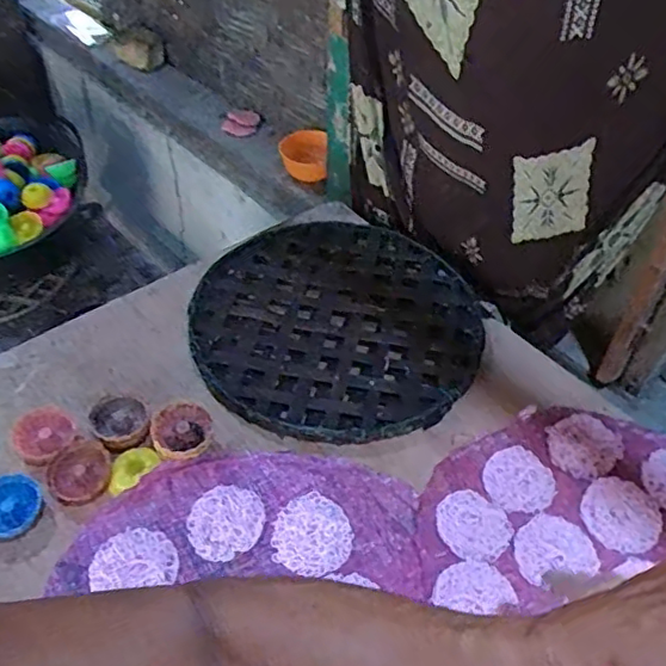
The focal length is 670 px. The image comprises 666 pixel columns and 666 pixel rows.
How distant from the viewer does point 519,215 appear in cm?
77.9

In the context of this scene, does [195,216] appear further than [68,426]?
Yes

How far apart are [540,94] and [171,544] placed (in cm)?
57.9

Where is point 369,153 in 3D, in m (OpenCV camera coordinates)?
(0.048, -0.237, 0.882)

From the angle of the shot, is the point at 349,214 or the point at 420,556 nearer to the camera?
the point at 420,556

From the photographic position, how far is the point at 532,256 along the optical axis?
82.1 cm

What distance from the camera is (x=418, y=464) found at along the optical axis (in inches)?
27.42

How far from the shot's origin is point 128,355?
757 mm

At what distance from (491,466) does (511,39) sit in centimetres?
44.3

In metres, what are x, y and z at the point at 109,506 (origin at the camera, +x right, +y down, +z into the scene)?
(-0.209, 0.162, 0.624)

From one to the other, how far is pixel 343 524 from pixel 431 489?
0.100m

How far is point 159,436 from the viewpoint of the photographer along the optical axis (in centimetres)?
66.4

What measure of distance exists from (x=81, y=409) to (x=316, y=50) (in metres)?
0.662

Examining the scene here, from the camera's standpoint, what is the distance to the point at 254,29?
118.7 centimetres

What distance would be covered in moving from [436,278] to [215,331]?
0.297m

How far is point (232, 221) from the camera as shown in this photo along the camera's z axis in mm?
1374

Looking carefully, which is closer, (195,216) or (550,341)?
(550,341)

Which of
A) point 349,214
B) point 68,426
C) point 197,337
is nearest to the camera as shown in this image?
point 68,426

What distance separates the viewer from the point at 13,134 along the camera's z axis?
4.028 feet

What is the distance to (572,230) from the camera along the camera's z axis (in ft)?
2.430

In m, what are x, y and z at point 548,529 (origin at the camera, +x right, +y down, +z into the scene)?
(0.210, 0.191, 0.651)

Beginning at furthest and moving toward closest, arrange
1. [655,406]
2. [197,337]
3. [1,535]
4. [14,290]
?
[14,290] → [655,406] → [197,337] → [1,535]

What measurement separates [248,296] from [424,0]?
1.265ft
